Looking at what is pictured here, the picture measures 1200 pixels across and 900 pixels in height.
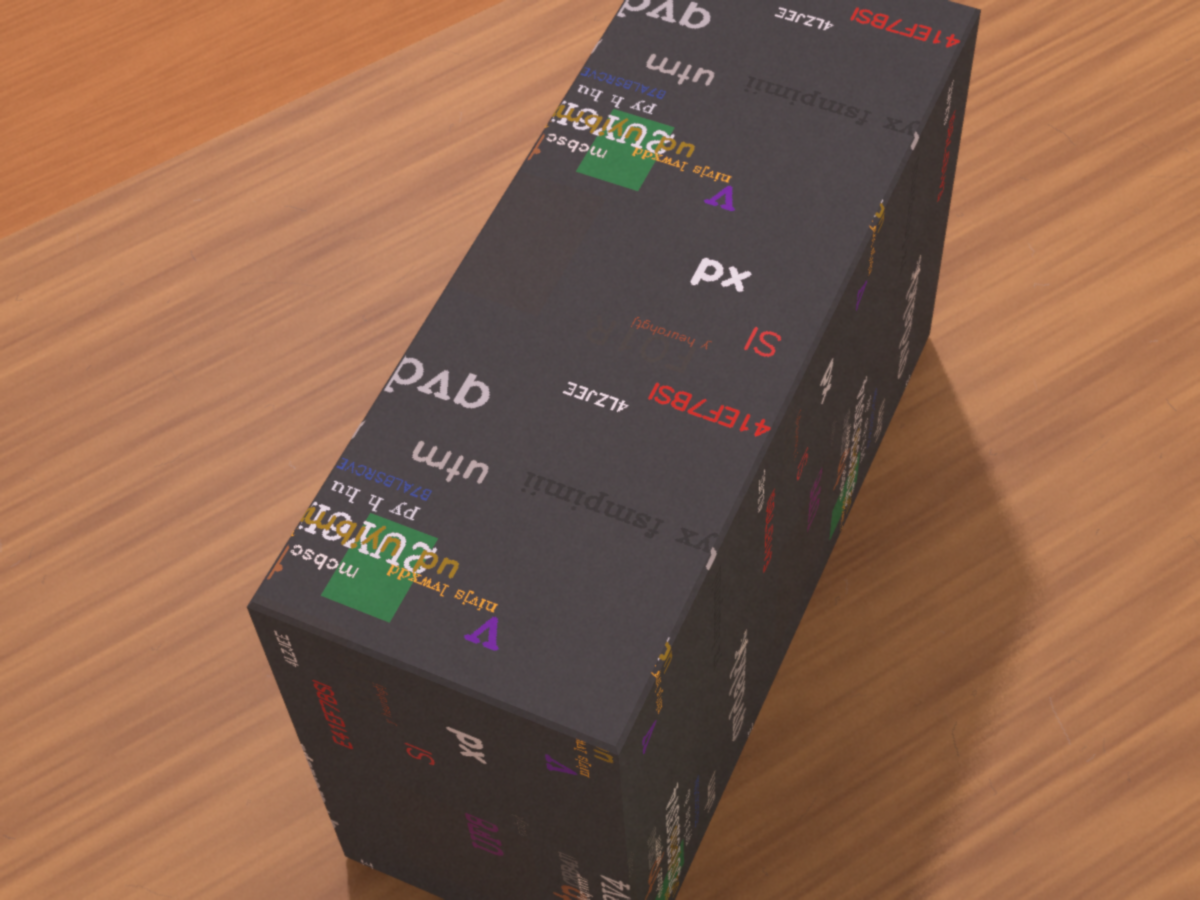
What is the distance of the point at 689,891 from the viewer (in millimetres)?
367

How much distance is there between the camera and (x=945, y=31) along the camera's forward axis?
351mm

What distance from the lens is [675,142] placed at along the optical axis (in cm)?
33.9

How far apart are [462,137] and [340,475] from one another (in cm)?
18.8

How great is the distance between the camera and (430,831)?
339 mm

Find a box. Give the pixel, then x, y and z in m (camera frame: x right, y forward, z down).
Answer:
(623,449), at (0.004, 0.304, 0.000)

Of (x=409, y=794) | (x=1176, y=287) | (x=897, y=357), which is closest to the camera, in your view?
(x=409, y=794)

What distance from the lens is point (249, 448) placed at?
0.43 meters

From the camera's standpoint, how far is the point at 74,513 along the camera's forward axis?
41.9 centimetres

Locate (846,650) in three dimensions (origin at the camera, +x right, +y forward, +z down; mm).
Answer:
(49, 393, 40)

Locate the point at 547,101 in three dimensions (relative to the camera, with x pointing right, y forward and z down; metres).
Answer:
(-0.013, 0.479, -0.084)

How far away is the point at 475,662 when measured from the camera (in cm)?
28.5

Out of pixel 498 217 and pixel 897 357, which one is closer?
pixel 498 217

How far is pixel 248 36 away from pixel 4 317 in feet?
3.34

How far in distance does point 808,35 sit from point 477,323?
0.277ft

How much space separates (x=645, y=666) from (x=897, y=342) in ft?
0.44

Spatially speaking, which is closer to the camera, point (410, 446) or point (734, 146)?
point (410, 446)

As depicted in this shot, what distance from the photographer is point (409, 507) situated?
0.30 m
